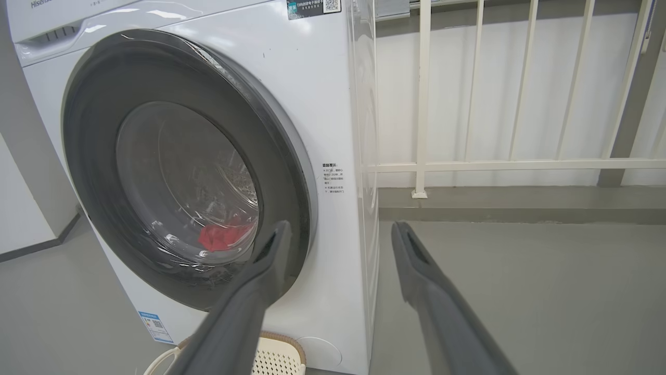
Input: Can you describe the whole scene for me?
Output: A white front-loading machine with a round, dark-rimmed door stands on a smooth grey floor, with something red visible through the door glass. A pale railing runs in front of a white wall on the right, and part of a light-coloured basket with holes sits at the base of the machine. Two dark gripper fingers extend in from the bottom of the view.
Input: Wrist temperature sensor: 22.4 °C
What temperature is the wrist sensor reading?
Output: The wrist sensor reads 22.4 °C.
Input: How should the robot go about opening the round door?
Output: Grip the edge of the door's rim and pull it gently outward, without forcing it if it's locked.
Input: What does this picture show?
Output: A gripper's two dark fingers reach toward a white front-loading washing machine standing on a grey floor beside a pale railing.
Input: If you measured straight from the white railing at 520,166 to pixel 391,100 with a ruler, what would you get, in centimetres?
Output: 68.4 centimetres
